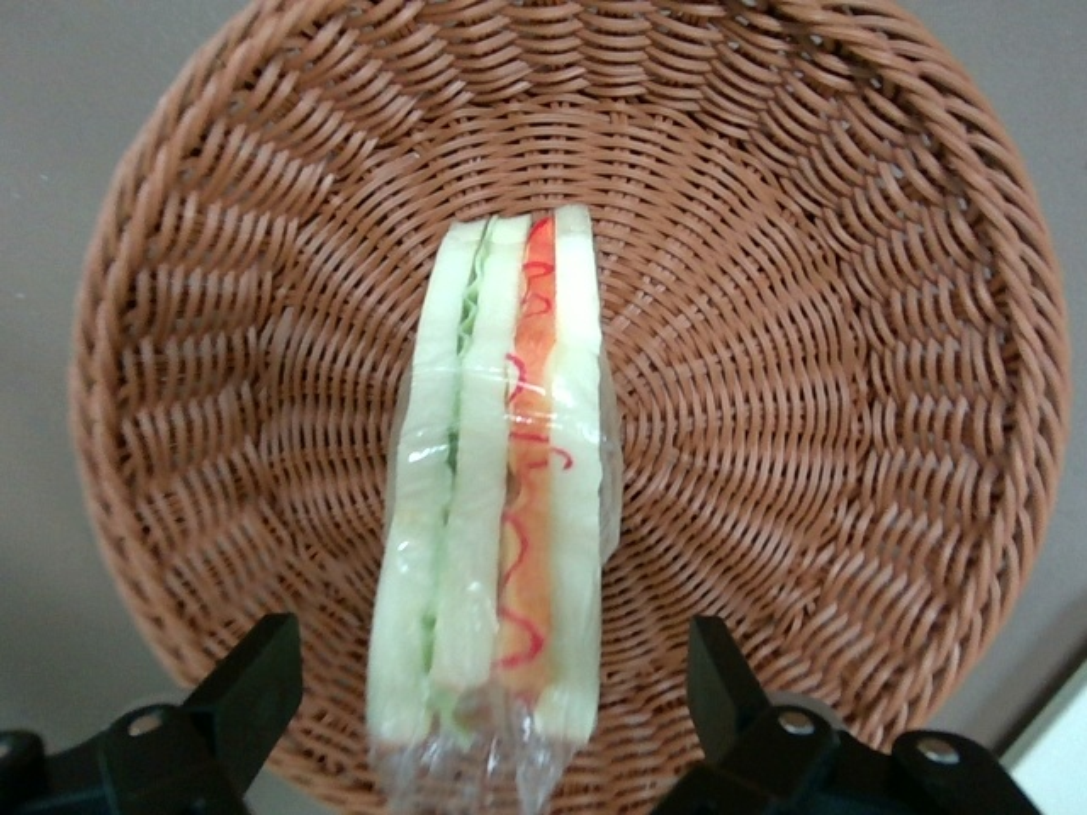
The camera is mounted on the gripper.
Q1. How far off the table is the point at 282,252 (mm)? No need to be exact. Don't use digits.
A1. Fifteen millimetres.

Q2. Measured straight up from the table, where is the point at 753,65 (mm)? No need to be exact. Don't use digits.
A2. Thirty-nine millimetres.

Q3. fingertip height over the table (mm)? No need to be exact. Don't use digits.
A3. Ninety-four millimetres.

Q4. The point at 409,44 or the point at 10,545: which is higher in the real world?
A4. The point at 409,44.

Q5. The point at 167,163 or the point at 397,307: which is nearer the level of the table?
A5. The point at 397,307.

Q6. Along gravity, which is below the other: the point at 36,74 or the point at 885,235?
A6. The point at 36,74.

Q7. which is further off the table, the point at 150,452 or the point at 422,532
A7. The point at 422,532.

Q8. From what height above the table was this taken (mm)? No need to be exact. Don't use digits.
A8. Two hundred forty-five millimetres.

